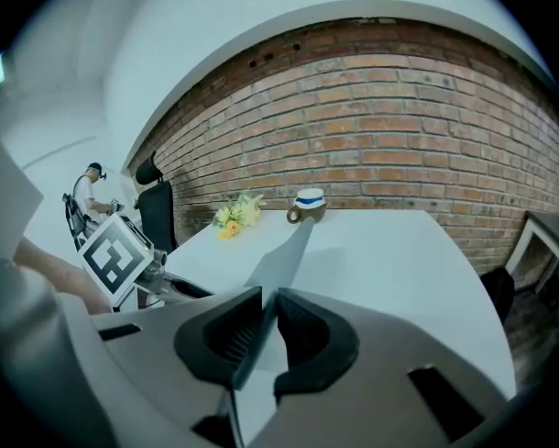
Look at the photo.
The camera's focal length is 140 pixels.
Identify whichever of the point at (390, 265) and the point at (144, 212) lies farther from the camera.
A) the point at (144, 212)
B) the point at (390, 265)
A
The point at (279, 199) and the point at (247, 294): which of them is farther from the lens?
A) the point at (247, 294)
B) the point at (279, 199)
B
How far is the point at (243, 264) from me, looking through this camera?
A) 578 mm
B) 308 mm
B
